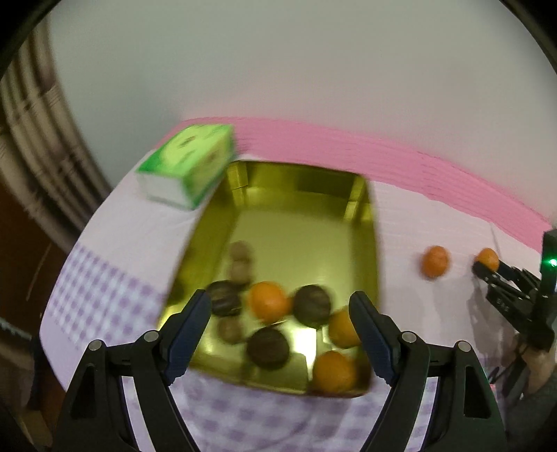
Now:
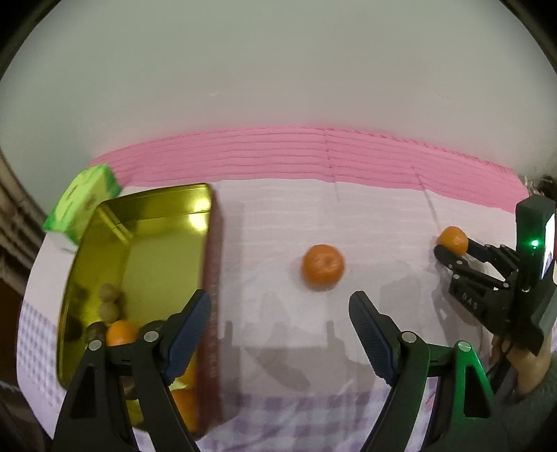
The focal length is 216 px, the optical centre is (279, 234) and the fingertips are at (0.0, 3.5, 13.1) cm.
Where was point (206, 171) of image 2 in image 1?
[331, 162]
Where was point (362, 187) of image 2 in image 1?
[450, 207]
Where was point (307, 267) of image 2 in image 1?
[427, 261]
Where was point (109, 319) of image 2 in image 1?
[242, 279]
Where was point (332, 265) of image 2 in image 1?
[444, 262]
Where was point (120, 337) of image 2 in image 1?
[270, 298]
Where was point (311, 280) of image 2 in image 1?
[428, 271]
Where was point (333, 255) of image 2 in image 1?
[445, 255]
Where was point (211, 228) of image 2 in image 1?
[370, 216]
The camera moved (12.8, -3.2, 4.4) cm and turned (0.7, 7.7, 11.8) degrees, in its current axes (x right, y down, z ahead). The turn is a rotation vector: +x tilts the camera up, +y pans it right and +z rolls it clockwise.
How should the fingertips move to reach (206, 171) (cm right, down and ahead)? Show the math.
Same point in image 1: (331, 162)
Lens distortion: too large to triangulate
Estimated depth: about 31.6 cm
Right of the camera: about -11.4 cm
Down from the camera: about -10.0 cm
From the fingertips = (right, down, depth) - fingertips = (-11.4, -10.0, 31.6) - (0.0, 3.5, 13.1) = (-11.4, -13.5, 18.5) cm
Between the fingers? no
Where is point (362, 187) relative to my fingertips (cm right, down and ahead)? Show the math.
Same point in image 1: (450, 207)
Lens distortion: too large to triangulate
Estimated depth: about 27.9 cm
Right of the camera: about 11.6 cm
Down from the camera: about -6.6 cm
From the fingertips = (right, down, depth) - fingertips = (11.6, -6.6, 27.9) - (0.0, 3.5, 13.1) = (11.6, -10.1, 14.8) cm
Between the fingers? no
